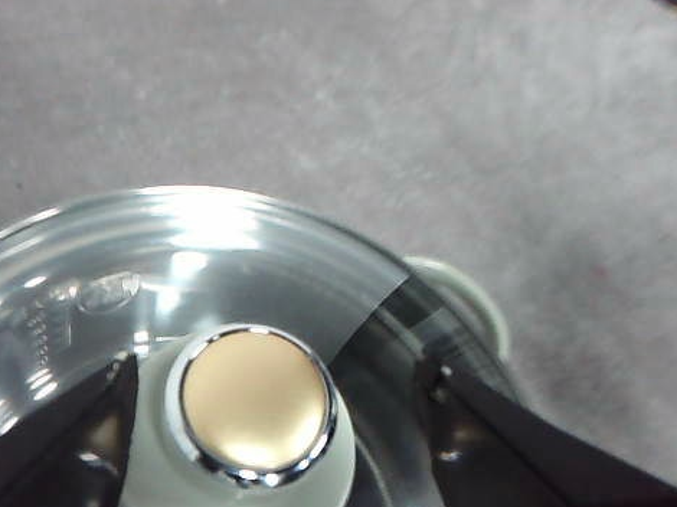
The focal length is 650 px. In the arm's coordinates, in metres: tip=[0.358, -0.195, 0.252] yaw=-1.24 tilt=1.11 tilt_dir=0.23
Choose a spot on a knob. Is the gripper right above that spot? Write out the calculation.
Knob: at (255, 402)
Where the gripper would land: (247, 450)
Offset right in the picture ~ 0.001 m
Offset up in the picture ~ 0.013 m
Picture right, in the arm's axes = (cos(yaw), sin(yaw)) = (cos(-1.24), sin(-1.24)) = (0.325, -0.946)
Picture up, in the arm's axes = (-sin(yaw), cos(yaw)) = (0.946, 0.325)
Move = offset right * picture right + offset up * picture up = 0.001 * (0.325, -0.946) + 0.013 * (0.946, 0.325) = (0.013, 0.003) m
New position = tip + move = (0.358, -0.195) + (0.013, 0.003) = (0.371, -0.192) m
Distance to move = sqrt(0.013**2 + 0.003**2) = 0.013 m
Lined up (within 0.02 m)? 0.013 < 0.02, so yes
